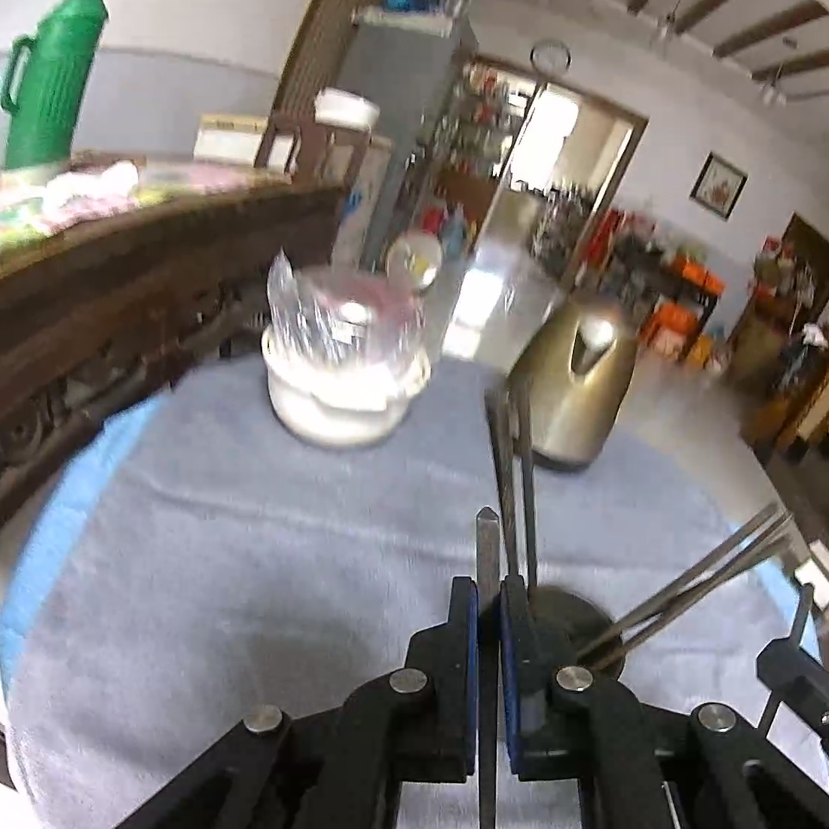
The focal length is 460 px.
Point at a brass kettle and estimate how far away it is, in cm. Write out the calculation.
Location: (575, 369)
Endpoints: (539, 457), (602, 295)
Apparent size = sqrt((602 - 539)**2 + (457 - 295)**2) = 174 px
True size ~ 20.8 cm
Distance from the camera = focal length * true size / apparent size = 460 * 20.8 / 174 = 55.0 cm
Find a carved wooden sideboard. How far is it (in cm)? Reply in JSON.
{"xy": [102, 346], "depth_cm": 32.3}
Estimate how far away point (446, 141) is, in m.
3.207
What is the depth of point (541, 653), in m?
0.087
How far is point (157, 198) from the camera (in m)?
0.334
